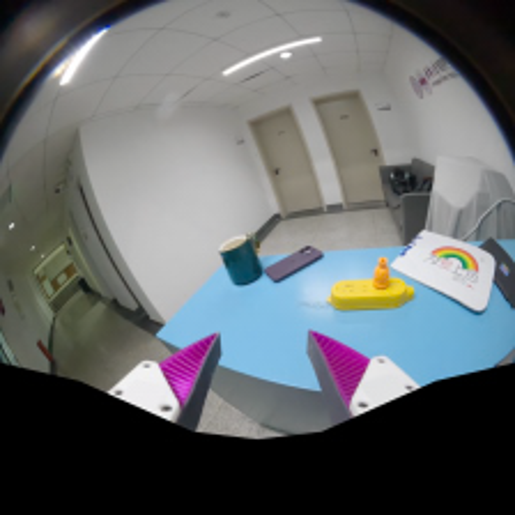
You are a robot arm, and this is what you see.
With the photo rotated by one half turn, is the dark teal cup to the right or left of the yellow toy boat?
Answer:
Right
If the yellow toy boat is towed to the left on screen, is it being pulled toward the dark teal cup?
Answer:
Yes
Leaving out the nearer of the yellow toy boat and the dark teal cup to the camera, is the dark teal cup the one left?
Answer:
Yes
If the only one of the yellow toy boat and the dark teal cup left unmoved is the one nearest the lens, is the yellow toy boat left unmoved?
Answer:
Yes
